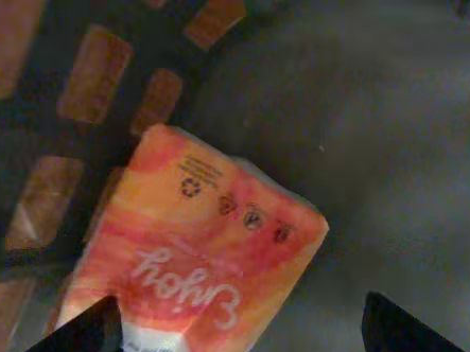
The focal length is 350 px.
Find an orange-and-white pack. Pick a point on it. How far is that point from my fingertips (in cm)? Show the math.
Where the fingertips would meet: pixel (241, 313), depth ≈ 9.5 cm
Orange-and-white pack: pixel (201, 244), depth ≈ 8.7 cm
Forward = object depth - fingertip depth = 8.7 - 9.5 = -0.8 cm
Right of the fingertips ≈ -1.0 cm
Down from the fingertips ≈ -2.0 cm
Straight-line distance = √(forward² + right² + down²) = √((-0.8)² + (-1.0)² + (-2.0)²) = 2.4 cm
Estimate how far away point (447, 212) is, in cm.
9.9
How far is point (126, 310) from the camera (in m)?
0.09
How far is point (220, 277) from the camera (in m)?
0.09
